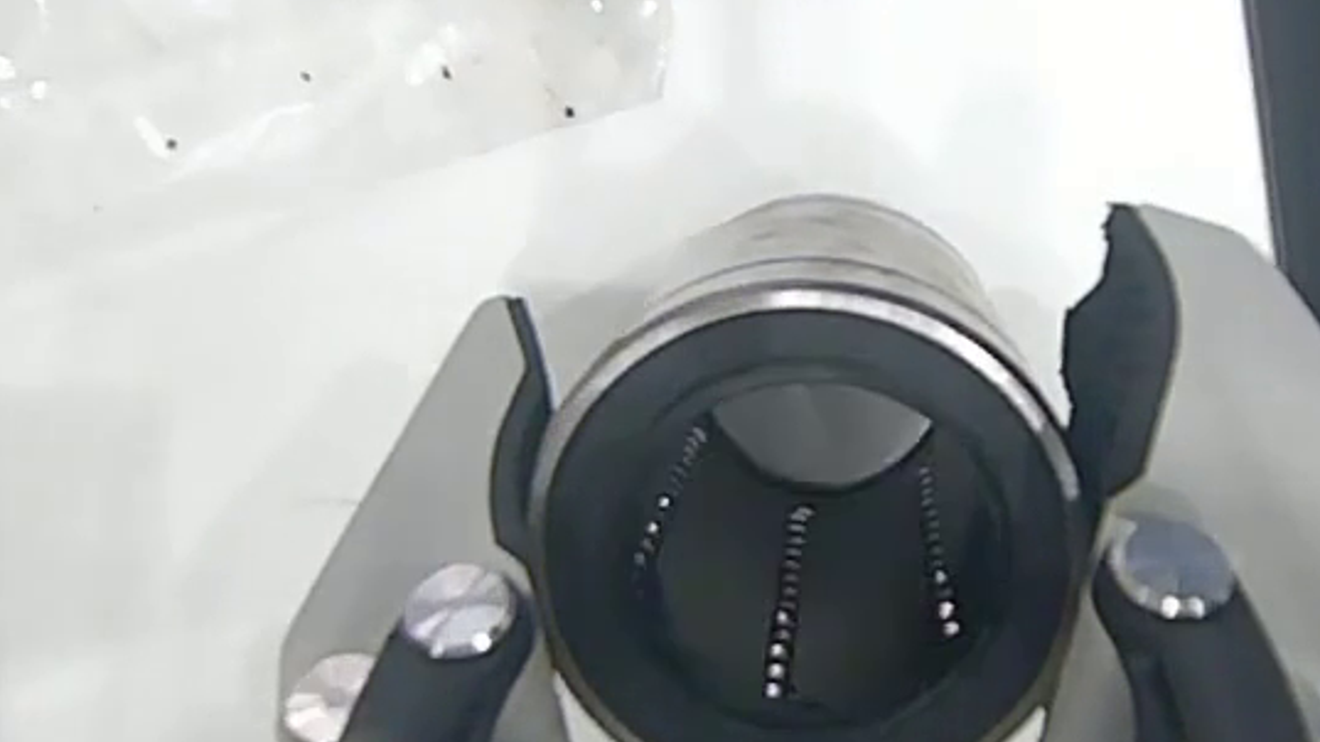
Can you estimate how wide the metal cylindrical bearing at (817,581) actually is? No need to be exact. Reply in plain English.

5 cm

